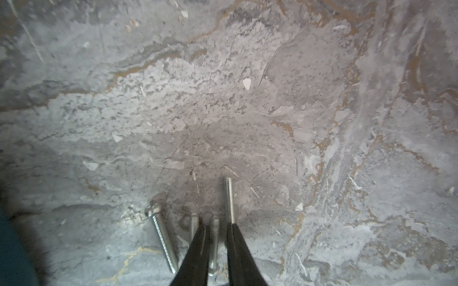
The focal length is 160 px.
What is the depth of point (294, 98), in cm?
10.0
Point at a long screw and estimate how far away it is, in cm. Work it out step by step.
Location: (153, 210)
Endpoints: (151, 202), (172, 272)
Apparent size = sqrt((172 - 151)^2 + (272 - 202)^2) = 73 px
Actual size: about 4.6 cm
Distance from the camera = focal length * actual size / apparent size = 160 * 4.6 / 73 = 10.1 cm
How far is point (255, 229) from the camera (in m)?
0.110
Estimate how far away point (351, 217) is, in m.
0.123
